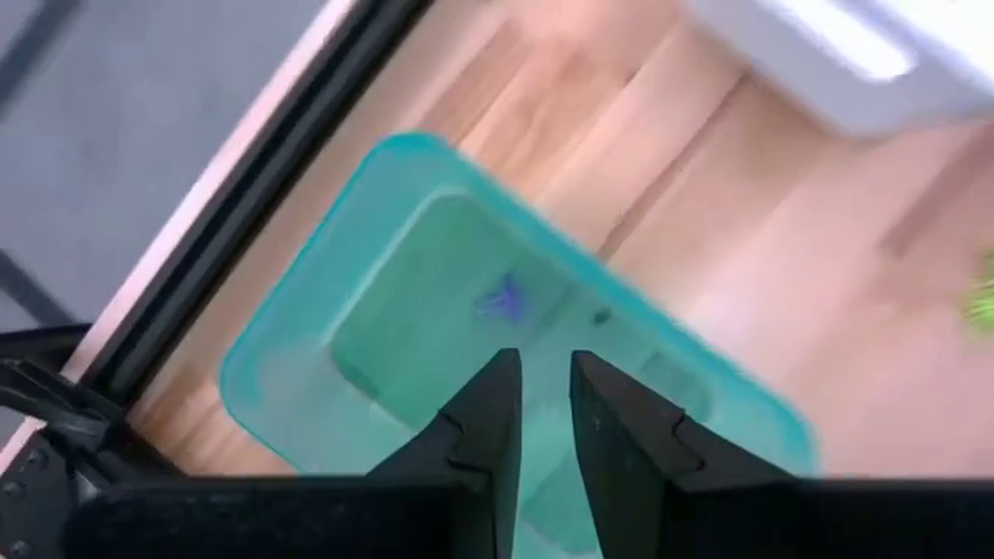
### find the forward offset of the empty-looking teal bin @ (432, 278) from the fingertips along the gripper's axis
5 inches.

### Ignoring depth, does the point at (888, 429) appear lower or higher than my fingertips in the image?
In the image, the point at (888, 429) appears lower than the fingertips.

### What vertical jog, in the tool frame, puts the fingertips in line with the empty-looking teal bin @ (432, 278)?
Move 1 inch down.

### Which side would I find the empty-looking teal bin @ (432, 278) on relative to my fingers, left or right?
Left, I think.

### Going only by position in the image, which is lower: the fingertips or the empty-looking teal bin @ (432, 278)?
In the image, the fingertips appear lower than the empty-looking teal bin @ (432, 278).

